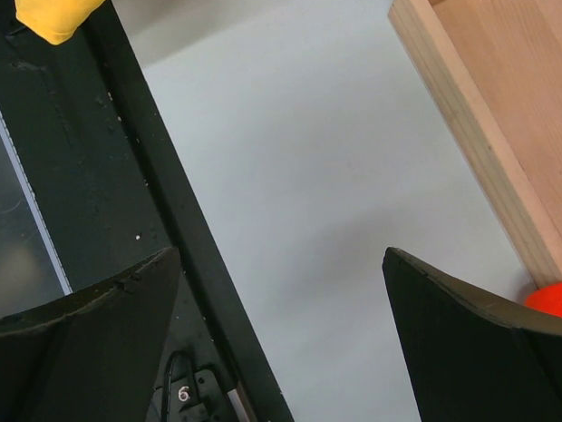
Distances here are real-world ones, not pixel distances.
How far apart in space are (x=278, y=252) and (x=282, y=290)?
0.040 meters

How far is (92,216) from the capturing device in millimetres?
380

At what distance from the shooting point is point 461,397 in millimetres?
85

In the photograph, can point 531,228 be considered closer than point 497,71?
Yes

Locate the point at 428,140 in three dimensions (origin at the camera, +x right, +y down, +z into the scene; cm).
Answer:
(15.3, -7.4, 36.7)

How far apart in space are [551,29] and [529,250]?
23.0cm

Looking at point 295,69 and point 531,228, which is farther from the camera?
point 295,69

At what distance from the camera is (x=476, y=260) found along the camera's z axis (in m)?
0.358

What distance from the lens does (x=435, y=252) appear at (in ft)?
1.183

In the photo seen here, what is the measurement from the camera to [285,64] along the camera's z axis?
380mm

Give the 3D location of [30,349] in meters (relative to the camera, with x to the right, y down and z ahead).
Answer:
(-0.045, 0.025, 0.063)

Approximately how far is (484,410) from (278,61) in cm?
36.9

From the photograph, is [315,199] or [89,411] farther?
[315,199]

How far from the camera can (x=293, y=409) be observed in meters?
0.362

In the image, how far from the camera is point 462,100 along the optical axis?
1.055 ft

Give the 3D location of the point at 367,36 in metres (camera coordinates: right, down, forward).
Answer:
(0.092, -0.185, 0.376)

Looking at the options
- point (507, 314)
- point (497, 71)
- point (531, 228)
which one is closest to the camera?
point (507, 314)

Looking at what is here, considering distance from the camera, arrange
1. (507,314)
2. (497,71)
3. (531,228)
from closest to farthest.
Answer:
(507,314)
(531,228)
(497,71)

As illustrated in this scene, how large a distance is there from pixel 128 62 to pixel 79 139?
0.334ft

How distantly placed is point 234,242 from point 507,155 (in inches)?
10.69

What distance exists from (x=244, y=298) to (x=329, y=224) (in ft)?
0.386

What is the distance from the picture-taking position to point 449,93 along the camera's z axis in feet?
1.105

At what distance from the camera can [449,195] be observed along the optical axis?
363 mm
